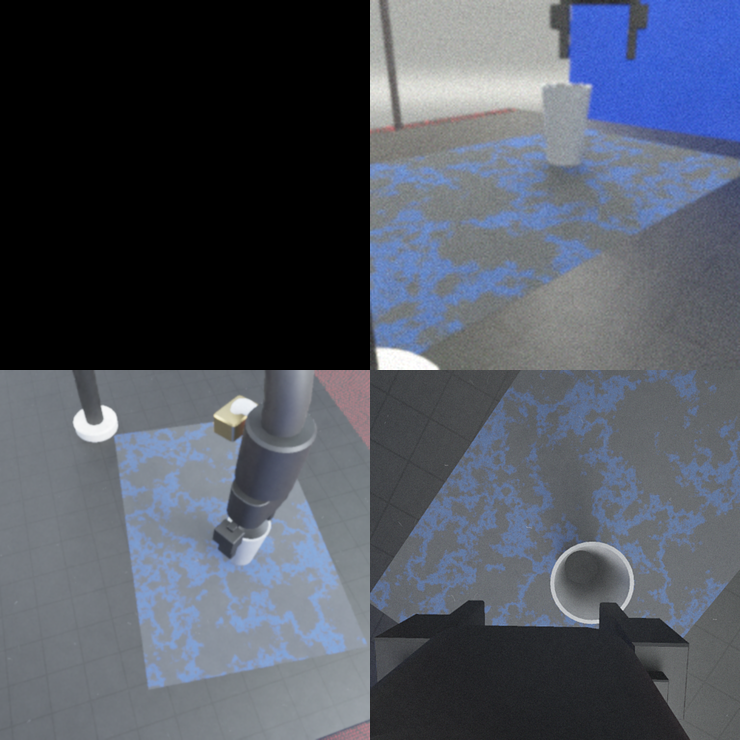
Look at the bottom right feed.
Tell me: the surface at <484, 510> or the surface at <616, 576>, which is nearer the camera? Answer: The surface at <616, 576>, I think.
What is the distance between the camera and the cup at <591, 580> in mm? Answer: The camera is 277 mm from the cup at <591, 580>.
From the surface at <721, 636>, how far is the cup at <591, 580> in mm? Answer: About 178 mm apart.
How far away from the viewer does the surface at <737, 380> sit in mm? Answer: Somewhere near 262 mm.
